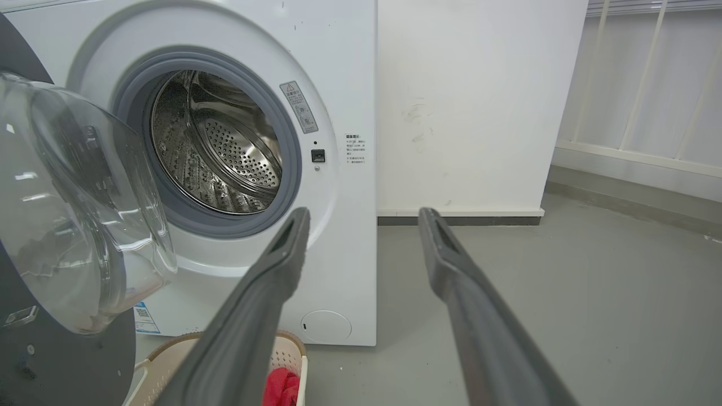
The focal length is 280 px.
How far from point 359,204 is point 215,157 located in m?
0.58

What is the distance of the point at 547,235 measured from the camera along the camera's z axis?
3.529 ft

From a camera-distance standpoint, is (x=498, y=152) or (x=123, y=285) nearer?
(x=123, y=285)

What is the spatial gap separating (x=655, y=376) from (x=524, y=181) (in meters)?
0.68

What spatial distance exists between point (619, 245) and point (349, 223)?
1.10m

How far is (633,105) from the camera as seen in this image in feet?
3.78

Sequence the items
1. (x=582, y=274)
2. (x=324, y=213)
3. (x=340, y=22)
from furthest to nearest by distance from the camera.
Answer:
(x=582, y=274)
(x=324, y=213)
(x=340, y=22)

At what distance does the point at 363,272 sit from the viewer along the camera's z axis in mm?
550

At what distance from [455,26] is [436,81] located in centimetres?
16.7

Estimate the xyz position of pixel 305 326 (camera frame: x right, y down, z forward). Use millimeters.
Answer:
(-119, 285, 631)

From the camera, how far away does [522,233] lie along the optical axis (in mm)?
1091

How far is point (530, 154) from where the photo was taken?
101.6 centimetres

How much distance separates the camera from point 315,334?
640 mm

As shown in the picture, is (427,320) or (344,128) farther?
(427,320)

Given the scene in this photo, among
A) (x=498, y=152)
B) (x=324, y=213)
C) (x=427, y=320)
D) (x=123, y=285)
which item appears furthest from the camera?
(x=498, y=152)

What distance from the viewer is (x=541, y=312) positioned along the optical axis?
0.75 metres

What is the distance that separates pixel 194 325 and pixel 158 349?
15.0 centimetres

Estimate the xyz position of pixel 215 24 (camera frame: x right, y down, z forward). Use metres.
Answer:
(-0.204, -0.252, 0.393)

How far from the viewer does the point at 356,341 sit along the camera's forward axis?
0.65 metres

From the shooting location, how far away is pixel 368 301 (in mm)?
586

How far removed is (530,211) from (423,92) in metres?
0.64

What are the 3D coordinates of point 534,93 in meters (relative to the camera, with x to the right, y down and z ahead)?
(0.596, -0.361, 0.928)
